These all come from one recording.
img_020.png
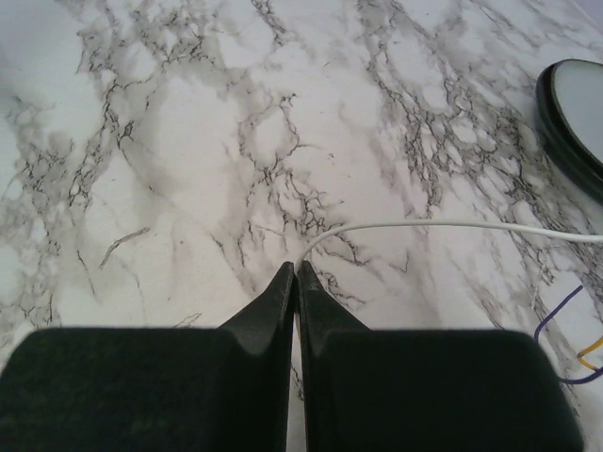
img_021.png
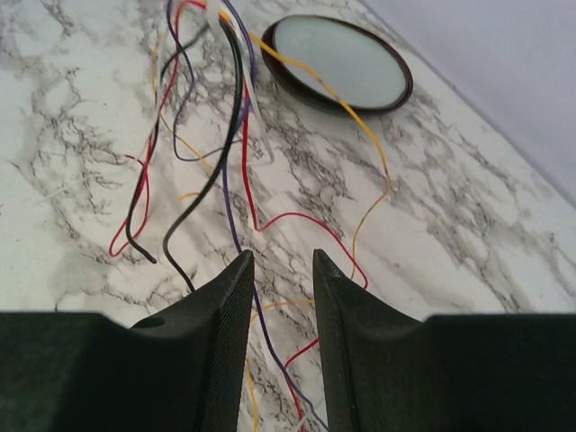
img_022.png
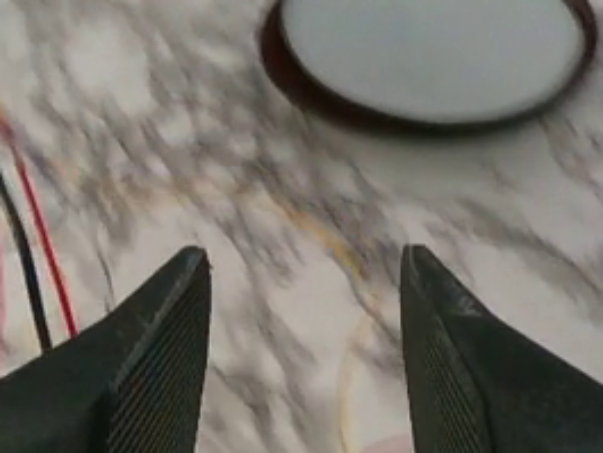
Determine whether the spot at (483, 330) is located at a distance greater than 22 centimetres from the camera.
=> no
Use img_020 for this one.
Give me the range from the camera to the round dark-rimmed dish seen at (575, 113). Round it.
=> I'd say 32 centimetres.
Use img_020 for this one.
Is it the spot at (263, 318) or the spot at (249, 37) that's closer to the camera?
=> It's the spot at (263, 318).
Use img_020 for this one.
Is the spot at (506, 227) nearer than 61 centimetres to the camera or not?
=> yes
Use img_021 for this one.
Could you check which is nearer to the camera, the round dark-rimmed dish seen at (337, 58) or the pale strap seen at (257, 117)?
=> Should be the pale strap.
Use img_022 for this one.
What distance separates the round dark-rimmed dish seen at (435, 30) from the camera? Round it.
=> The round dark-rimmed dish seen at (435, 30) sits about 53 centimetres away.
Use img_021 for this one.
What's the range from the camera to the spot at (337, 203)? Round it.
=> It's about 36 centimetres away.
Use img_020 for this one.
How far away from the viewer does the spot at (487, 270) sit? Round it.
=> I'd estimate 24 centimetres.
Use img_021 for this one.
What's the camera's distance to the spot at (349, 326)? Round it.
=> Around 7 centimetres.
